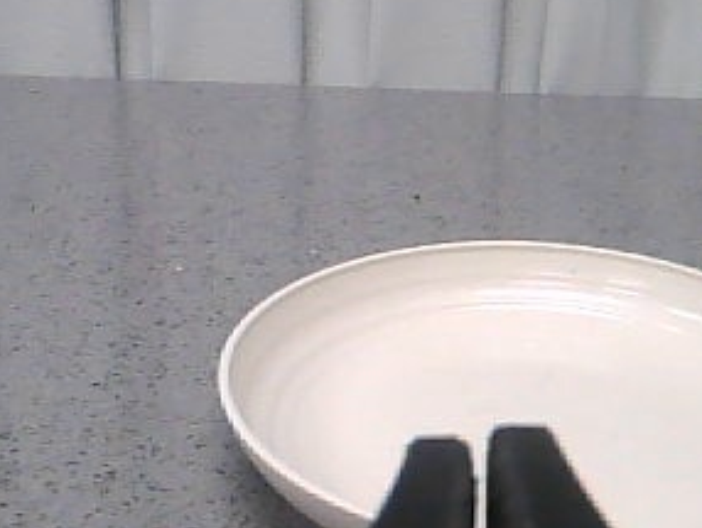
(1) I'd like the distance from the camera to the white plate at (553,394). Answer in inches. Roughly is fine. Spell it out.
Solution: Sixteen inches
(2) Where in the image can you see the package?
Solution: No package in view
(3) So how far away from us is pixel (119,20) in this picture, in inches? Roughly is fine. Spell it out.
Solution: Thirty-one inches
